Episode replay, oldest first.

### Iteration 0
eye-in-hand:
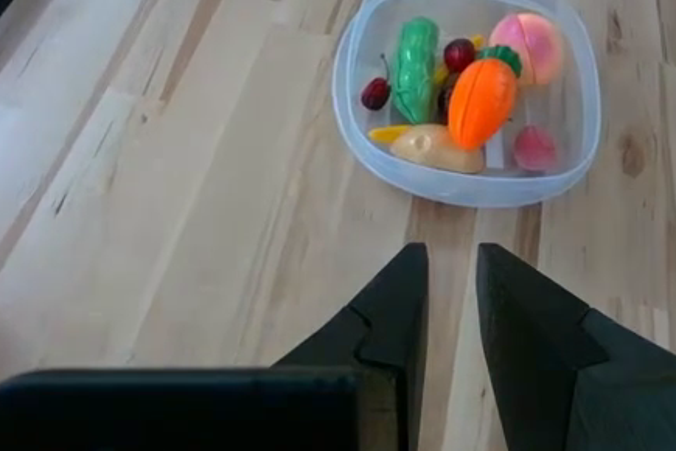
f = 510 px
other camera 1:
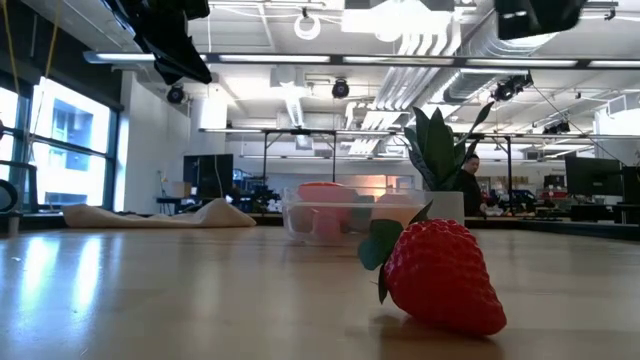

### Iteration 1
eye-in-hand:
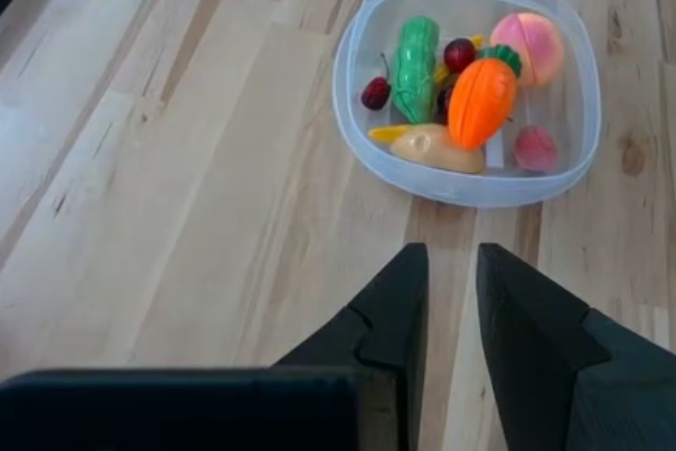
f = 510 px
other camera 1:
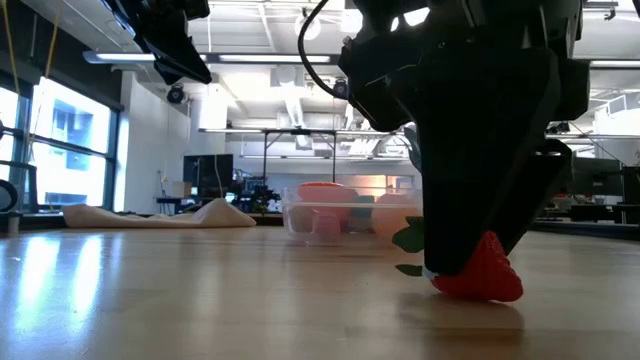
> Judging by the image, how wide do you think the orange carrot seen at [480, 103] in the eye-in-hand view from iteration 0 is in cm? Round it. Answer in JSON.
{"estimate_cm": 4}
